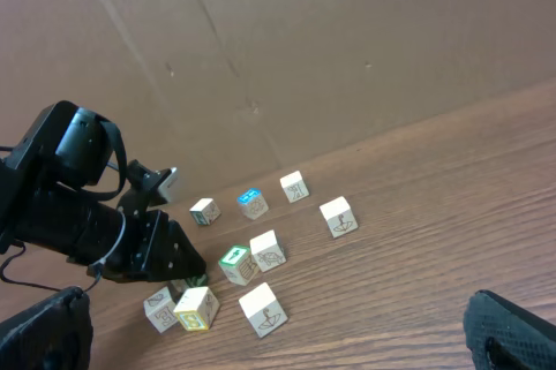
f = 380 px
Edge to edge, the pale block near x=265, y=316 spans 2.9cm.
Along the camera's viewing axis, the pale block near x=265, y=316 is 33.2cm out.
